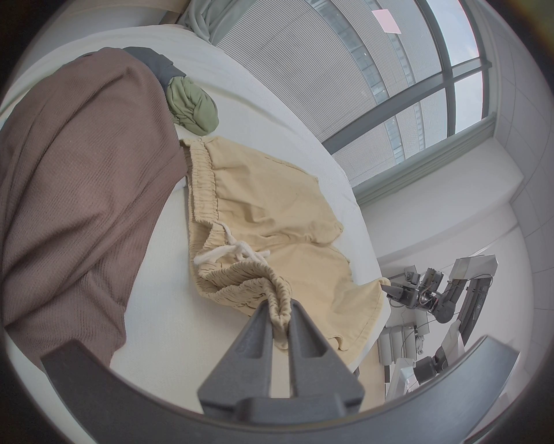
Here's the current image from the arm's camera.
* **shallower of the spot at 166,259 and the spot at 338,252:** the spot at 166,259
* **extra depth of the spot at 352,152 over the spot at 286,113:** 659 millimetres
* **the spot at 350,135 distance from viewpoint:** 1207 millimetres
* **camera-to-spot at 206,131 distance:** 221 millimetres
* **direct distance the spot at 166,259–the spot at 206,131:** 218 millimetres
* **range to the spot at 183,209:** 161 millimetres
